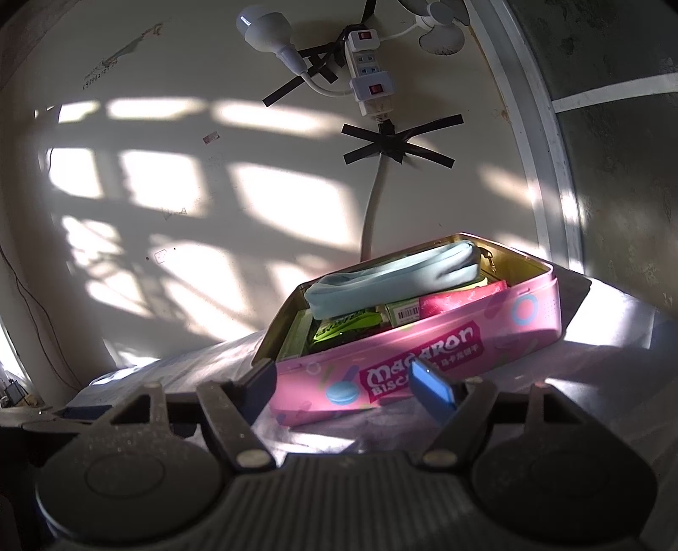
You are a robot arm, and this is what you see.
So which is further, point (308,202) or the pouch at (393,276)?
Point (308,202).
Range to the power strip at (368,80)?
About 42.2cm.
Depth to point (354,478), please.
About 5.1cm.
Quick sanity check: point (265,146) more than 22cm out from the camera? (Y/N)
Y.
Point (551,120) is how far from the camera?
About 41.9cm.
